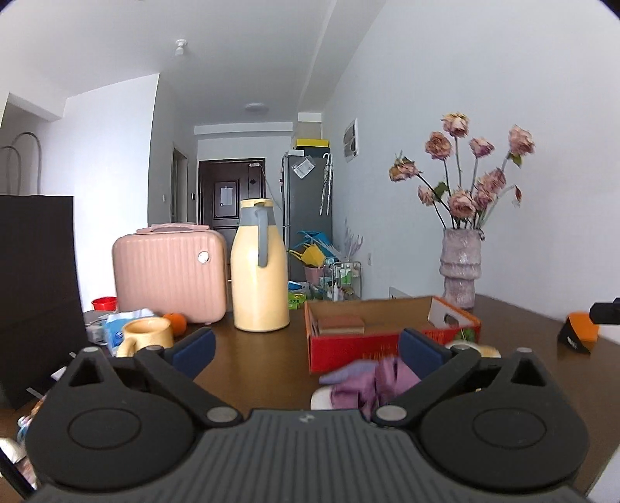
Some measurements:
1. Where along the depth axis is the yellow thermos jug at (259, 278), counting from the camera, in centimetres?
Maybe 65.1 centimetres.
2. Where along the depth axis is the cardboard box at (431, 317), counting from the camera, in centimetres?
Maybe 67.1 centimetres.
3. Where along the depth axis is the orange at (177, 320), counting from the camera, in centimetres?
Maybe 61.2 centimetres.
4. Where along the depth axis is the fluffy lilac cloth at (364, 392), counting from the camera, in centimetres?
Maybe 31.9 centimetres.
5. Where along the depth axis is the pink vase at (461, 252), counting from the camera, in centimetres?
Maybe 76.3 centimetres.
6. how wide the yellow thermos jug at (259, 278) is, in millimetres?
Around 132 millimetres across.
